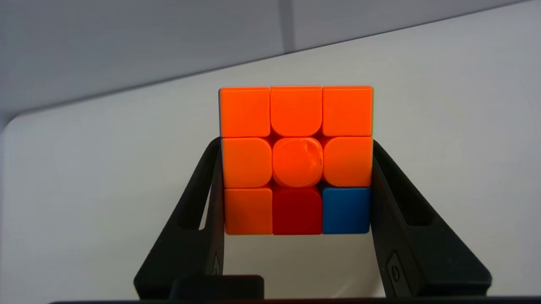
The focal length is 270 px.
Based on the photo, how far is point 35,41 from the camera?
0.855 feet

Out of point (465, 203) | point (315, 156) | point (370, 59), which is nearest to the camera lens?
point (315, 156)

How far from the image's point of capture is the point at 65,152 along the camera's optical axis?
0.36m

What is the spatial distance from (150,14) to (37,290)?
0.35 meters

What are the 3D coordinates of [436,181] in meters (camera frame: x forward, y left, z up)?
(0.302, -0.180, -0.029)

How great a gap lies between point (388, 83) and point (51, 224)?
457mm

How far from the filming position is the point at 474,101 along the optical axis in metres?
0.32

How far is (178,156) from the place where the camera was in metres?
0.34

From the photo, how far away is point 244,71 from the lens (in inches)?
14.04

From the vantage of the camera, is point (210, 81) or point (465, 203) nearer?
point (465, 203)

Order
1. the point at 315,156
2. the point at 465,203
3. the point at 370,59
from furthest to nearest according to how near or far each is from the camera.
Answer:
the point at 370,59 > the point at 465,203 > the point at 315,156

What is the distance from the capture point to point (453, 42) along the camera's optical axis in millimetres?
334

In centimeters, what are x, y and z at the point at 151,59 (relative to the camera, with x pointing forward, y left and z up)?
(31.8, 14.5, 11.3)

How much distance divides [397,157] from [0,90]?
18.78 inches

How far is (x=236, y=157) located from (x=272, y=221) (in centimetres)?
2.9

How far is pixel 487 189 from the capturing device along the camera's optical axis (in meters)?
0.29

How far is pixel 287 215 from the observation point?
0.11m

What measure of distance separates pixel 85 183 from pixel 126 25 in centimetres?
20.9

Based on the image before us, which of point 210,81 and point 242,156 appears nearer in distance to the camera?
point 242,156

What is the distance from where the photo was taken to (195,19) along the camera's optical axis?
270 mm

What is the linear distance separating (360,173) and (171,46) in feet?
0.91

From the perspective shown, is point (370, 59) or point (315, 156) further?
point (370, 59)

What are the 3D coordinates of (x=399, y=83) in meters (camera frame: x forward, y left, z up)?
(0.330, -0.152, 0.088)
